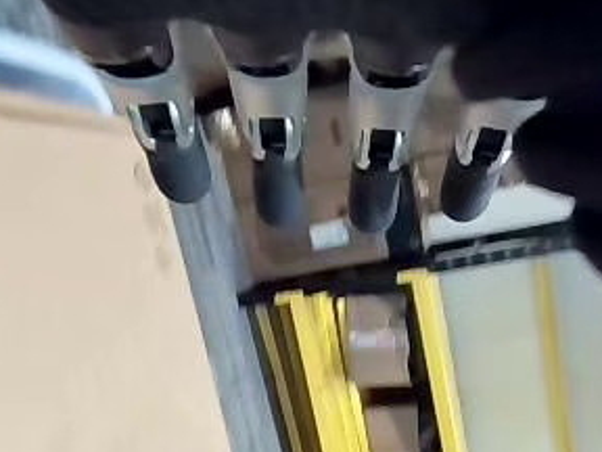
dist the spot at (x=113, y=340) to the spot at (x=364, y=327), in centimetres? 125.4 centimetres
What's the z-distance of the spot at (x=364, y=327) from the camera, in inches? 62.3 inches
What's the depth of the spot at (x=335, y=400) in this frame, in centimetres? 160.6 centimetres
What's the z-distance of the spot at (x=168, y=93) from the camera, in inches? 5.9 inches
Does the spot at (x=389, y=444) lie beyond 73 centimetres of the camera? yes
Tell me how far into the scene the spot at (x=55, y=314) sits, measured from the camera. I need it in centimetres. 32.2 centimetres
